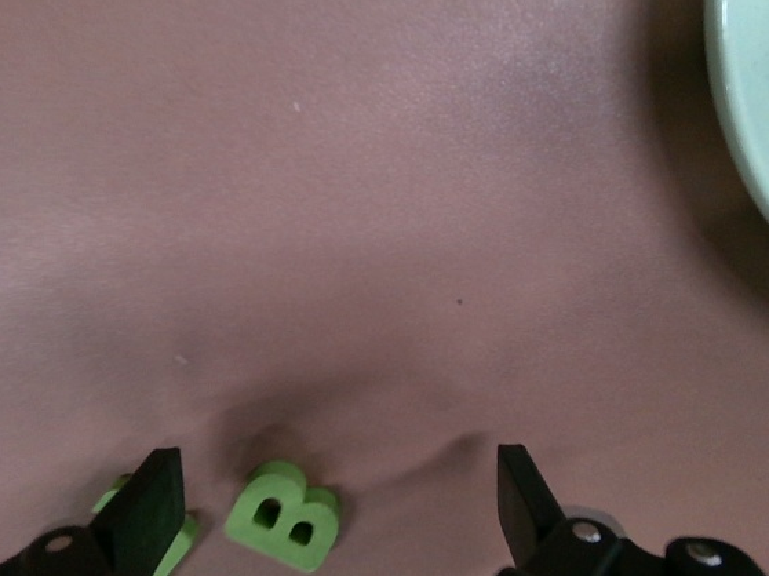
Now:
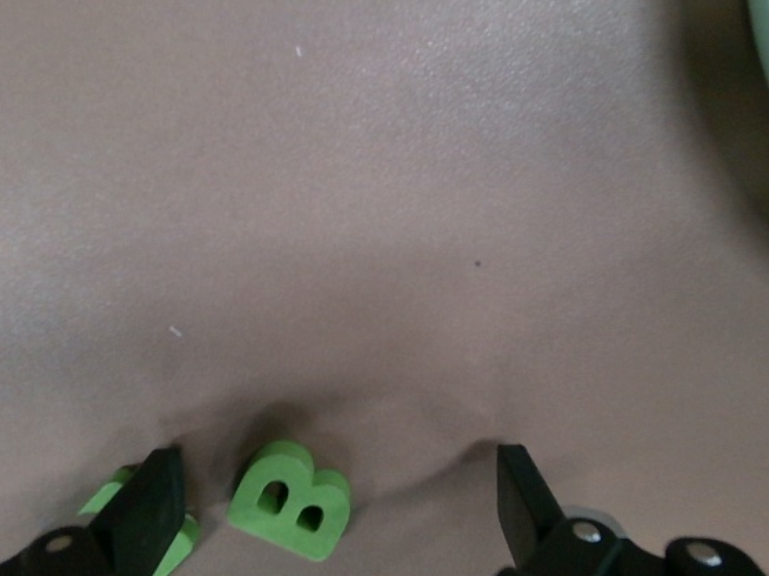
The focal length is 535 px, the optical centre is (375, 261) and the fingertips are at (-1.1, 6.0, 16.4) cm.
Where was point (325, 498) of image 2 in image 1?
[315, 515]
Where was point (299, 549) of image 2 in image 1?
[291, 561]
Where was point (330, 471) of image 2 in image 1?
[320, 490]
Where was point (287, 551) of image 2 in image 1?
[280, 563]
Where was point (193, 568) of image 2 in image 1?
[193, 575]
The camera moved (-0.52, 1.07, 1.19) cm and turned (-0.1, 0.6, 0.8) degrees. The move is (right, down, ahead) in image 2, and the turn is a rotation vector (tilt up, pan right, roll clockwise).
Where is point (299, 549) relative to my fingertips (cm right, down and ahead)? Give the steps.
Same point in image 1: (291, 561)
Lens distortion: small, but there's too little parallax to triangulate reliably
Depth ≈ 14.4 cm
Right of the camera = (x - centre x) × depth / focal length = (299 - 375) × 14.4 / 535 = -2.0 cm
Down from the camera = (y - centre y) × depth / focal length = (549 - 261) × 14.4 / 535 = 7.8 cm
Offset = (right, down, depth) - fingertips = (-2.0, 7.8, 14.4) - (-1.1, 6.0, 16.4) = (-0.9, 1.8, -2.0) cm
Between the fingers? maybe
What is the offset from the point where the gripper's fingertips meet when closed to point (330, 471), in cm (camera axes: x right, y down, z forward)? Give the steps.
Same point in image 1: (320, 490)
Lens distortion: small
Without the rotation = (320, 490) rotated by (0.1, -0.6, -0.8) degrees = (318, 490)
Disparity in y = 490 - 471 = 19 px
Pixels from centre = 490 - 261 = 229 px
Depth = (focal length × move down - pixels from centre × move ahead) / disparity = (535 × 1.07 - 229 × 1.19) / 19 = (572.45 - 272.51) / 19 = 299.94 / 19 = 15.8 cm
Right of the camera = (x - centre x) × depth / focal length = (330 - 375) × 15.8 / 535 = -1.3 cm
Down from the camera = (y - centre y) × depth / focal length = (471 - 261) × 15.8 / 535 = 6.2 cm
Offset = (right, down, depth) - fingertips = (-1.3, 6.2, 15.8) - (-1.1, 6.0, 16.4) = (-0.2, 0.2, -0.6) cm
Between the fingers? yes
